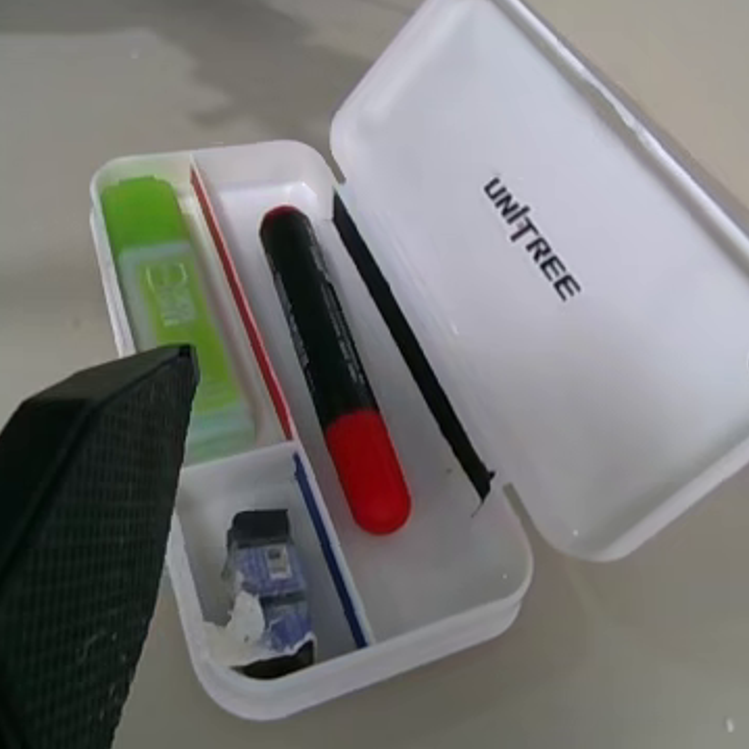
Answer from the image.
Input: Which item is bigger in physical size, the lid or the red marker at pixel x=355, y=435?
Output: The lid
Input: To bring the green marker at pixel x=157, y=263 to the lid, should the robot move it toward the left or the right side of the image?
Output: Right
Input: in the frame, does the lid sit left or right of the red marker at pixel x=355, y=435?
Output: Right
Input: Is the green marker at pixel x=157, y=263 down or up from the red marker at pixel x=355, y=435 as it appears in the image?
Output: Up
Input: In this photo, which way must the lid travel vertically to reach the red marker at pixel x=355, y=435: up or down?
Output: Down
